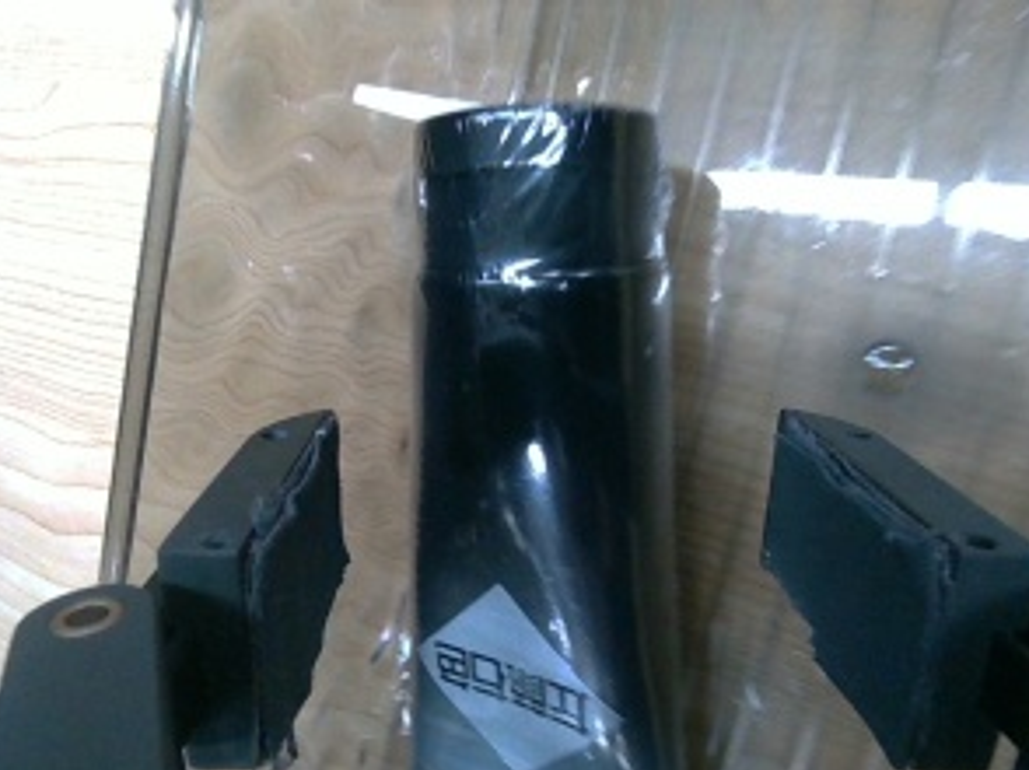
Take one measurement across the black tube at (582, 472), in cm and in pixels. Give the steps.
Physical size ≈ 3.9 cm
Edge pixels: (421, 472), (670, 472)
Size in the image = 670 − 421 = 249 px
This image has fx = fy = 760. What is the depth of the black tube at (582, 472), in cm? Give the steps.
Depth = focal length × physical size / size in the image = 760 × 3.9 / 249 = 11.9 cm
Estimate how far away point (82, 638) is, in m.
0.06
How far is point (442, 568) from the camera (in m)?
0.12
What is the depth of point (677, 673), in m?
0.12
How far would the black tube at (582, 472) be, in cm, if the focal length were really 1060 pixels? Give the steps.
Depth = focal length × physical size / size in the image = 1060 × 3.9 / 249 = 16.6 cm
